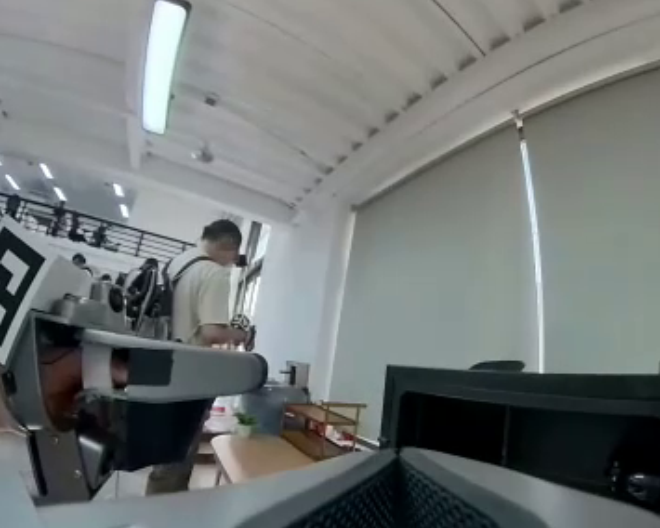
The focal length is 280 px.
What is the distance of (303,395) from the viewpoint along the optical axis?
2163mm

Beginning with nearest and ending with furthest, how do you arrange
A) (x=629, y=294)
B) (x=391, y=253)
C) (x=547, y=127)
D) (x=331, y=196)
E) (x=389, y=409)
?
(x=389, y=409)
(x=629, y=294)
(x=547, y=127)
(x=391, y=253)
(x=331, y=196)

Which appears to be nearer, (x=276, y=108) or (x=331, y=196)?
(x=276, y=108)

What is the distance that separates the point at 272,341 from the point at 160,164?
230.2 centimetres

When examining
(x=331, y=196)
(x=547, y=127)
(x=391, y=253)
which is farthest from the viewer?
(x=331, y=196)

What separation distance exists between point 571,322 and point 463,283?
0.65 metres

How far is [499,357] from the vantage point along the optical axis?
45.03 inches

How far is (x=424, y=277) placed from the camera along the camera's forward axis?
173.9 cm

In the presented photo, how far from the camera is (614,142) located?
858mm

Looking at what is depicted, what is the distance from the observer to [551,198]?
1108mm

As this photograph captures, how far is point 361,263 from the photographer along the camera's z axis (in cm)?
243.7

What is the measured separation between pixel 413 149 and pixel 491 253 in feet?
3.42

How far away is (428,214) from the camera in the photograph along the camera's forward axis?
1.88 meters

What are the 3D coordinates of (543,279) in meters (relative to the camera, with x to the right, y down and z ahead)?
(0.959, 0.042, 1.040)

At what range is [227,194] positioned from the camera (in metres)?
3.24

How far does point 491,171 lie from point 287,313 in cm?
241.1

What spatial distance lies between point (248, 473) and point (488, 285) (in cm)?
153.3

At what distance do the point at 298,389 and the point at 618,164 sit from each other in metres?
2.52

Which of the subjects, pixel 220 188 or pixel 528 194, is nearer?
pixel 528 194

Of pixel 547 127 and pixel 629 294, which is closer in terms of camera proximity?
pixel 629 294

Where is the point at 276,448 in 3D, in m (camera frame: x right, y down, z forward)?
(-0.378, 1.094, 1.513)

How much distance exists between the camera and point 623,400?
12.3 centimetres

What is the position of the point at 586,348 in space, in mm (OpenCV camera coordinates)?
(1002, 309, 778)
